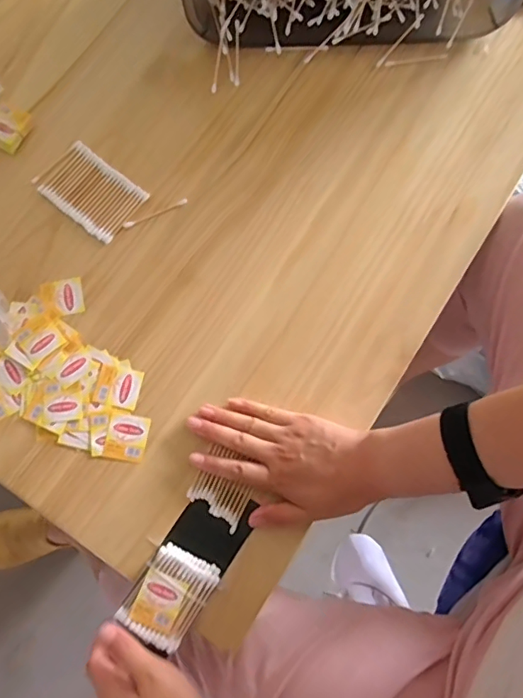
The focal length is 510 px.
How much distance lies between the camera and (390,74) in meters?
0.598

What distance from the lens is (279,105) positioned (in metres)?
0.590

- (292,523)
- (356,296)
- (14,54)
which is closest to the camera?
(292,523)

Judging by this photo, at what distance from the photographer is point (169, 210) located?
0.554 metres

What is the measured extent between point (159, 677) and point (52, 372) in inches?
11.32

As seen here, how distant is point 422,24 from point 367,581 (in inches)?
26.50

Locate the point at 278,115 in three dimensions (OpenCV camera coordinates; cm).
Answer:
(1.9, -26.4, 58.6)

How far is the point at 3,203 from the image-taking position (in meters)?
0.552

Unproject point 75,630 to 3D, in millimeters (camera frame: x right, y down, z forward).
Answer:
(-358, 541, 973)

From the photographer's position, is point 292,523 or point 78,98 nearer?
point 292,523

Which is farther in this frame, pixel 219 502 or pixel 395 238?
pixel 395 238

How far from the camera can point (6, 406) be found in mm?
503

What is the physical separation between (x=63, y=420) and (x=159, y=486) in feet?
0.374

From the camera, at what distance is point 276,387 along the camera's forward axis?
521mm

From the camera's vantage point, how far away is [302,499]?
451 mm

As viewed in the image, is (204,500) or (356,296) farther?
(356,296)

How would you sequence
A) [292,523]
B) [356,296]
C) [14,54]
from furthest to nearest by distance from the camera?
[14,54] → [356,296] → [292,523]

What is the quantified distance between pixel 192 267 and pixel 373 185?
219 millimetres

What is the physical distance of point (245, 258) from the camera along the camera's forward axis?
54.0 centimetres

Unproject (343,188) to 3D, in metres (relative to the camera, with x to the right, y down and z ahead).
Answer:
(0.090, -0.176, 0.567)

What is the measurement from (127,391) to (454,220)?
1.253 feet

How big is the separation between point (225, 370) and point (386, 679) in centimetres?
30.1

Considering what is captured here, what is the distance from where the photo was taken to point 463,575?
1.742ft
